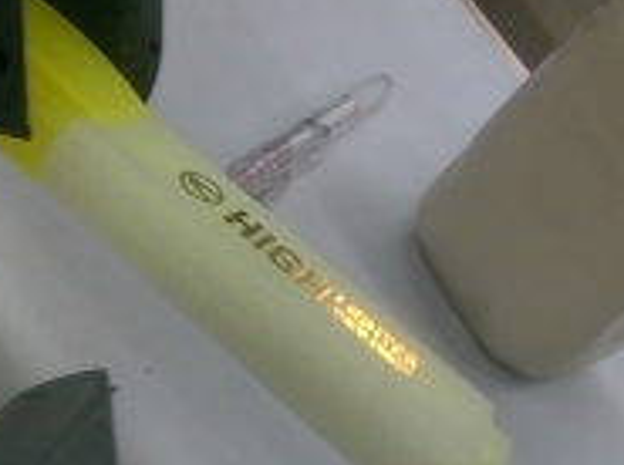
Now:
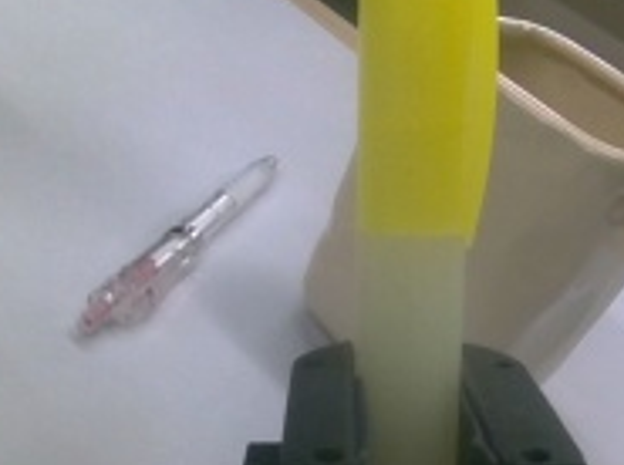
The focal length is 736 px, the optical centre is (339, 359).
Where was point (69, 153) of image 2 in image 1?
[208, 13]
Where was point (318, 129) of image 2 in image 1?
[424, 60]
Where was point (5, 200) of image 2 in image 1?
hidden
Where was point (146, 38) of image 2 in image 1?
out of view
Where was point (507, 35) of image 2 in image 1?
out of view
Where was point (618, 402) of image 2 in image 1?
out of view
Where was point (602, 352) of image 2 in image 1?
out of view
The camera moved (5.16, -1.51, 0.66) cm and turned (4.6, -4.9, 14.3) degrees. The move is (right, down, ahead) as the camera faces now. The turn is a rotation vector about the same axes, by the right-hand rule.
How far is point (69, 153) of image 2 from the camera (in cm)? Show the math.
Same point in image 1: (208, 13)
Lens distortion: small
Without the rotation = (208, 13) rotated by (-4.6, 4.9, -14.3) degrees = (204, 120)
Shift in x = 204 − 69 = 135 px
Pixels from centre = 204 − 339 = -135 px
Depth = (focal length × move right − pixels from centre × move ahead) ÷ shift = (736 × 5.16 − (-135) × 0.66) ÷ 135 = (3797.76 − (-89.1)) ÷ 135 = 3886.86 ÷ 135 = 28.8 cm
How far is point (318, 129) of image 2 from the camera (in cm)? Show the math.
Same point in image 1: (424, 60)
Lens distortion: small
Without the rotation = (424, 60) rotated by (-4.6, 4.9, -14.3) degrees = (416, 105)
Shift in x = 416 − 318 = 98 px
Pixels from centre = 416 − 339 = 77 px
Depth = (focal length × move right − pixels from centre × move ahead) ÷ shift = (736 × 5.16 − 77 × 0.66) ÷ 98 = (3797.76 − 50.82) ÷ 98 = 3746.94 ÷ 98 = 38.2 cm
